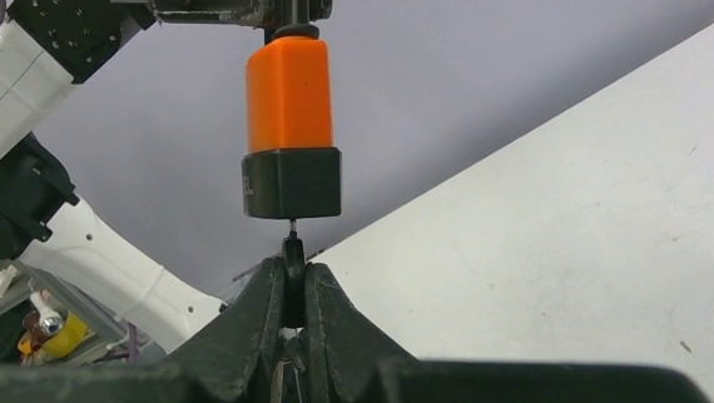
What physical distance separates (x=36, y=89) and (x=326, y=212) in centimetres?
30.5

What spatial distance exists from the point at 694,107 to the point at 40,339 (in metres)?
1.080

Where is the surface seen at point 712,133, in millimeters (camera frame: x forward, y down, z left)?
(643, -76, -395)

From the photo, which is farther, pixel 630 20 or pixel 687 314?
pixel 630 20

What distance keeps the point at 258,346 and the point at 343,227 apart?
2.555 feet

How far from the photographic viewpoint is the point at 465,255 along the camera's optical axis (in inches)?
26.86

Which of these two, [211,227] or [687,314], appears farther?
[211,227]

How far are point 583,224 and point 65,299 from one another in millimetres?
727

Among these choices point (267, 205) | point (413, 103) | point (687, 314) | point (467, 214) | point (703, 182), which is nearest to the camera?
point (267, 205)

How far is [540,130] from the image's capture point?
799 millimetres

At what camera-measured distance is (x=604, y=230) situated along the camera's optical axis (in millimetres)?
610

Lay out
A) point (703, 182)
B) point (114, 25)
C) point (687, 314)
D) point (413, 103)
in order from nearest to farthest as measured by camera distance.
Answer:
point (114, 25)
point (687, 314)
point (703, 182)
point (413, 103)

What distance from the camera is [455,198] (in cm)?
77.6

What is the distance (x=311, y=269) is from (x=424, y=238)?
0.619 meters

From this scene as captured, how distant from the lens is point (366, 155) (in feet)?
2.666

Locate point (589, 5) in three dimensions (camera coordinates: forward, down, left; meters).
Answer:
(0.785, -0.271, -0.319)

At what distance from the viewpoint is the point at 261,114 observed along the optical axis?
127 mm

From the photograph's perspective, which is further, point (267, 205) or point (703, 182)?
point (703, 182)

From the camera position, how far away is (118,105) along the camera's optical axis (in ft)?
2.271

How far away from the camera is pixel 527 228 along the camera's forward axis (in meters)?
0.666

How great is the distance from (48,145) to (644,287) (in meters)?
0.721

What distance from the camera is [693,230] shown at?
55.9 cm

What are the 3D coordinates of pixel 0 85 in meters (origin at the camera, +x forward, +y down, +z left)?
(0.342, -0.078, 0.239)
